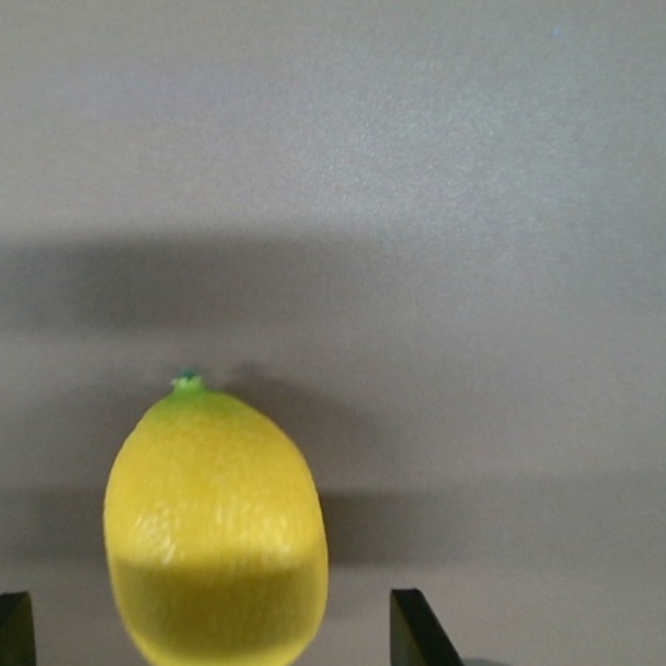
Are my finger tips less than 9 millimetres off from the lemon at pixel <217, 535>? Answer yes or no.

no

